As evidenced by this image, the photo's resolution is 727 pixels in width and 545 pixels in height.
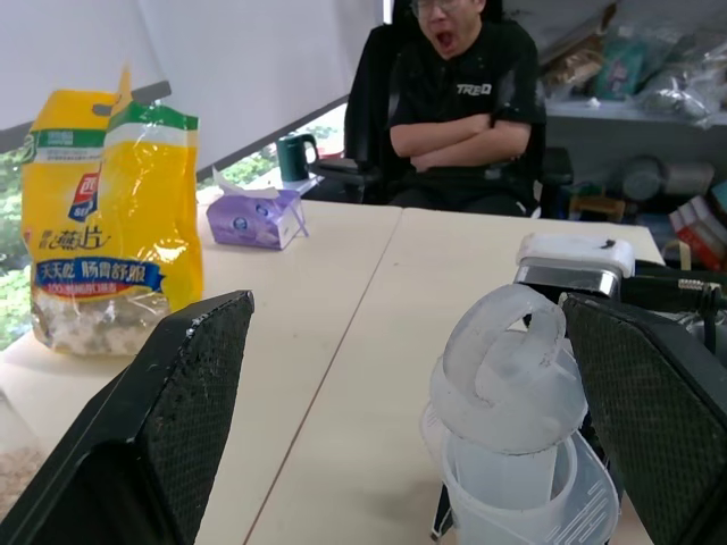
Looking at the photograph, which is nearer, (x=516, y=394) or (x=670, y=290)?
(x=516, y=394)

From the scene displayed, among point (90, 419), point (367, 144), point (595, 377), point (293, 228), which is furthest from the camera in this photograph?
point (367, 144)

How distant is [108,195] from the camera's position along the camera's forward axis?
1.300 ft

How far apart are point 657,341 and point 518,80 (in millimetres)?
1027

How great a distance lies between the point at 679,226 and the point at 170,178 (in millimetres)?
1526

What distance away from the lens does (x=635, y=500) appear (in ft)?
0.247

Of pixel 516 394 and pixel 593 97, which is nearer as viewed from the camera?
pixel 516 394

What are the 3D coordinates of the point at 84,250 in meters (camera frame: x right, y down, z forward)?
(-0.258, -0.023, 0.408)

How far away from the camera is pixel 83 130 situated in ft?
1.387

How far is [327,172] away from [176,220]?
0.820 meters

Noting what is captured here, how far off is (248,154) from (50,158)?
79.5 centimetres

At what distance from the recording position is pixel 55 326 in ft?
1.425

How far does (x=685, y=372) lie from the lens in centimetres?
6.4

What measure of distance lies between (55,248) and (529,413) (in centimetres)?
45.2

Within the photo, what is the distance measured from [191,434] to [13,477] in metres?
0.336

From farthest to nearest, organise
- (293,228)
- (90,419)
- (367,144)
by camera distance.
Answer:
(367,144) → (293,228) → (90,419)

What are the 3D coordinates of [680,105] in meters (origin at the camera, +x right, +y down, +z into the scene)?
(0.890, -0.482, 1.242)

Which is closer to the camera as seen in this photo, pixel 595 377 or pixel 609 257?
pixel 595 377

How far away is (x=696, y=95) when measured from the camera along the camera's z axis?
124.0 cm

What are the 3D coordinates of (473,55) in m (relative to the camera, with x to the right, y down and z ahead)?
(0.240, -0.488, 0.980)

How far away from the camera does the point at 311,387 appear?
1.438 ft

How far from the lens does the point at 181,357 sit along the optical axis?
0.224 ft

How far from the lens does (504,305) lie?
0.108 metres
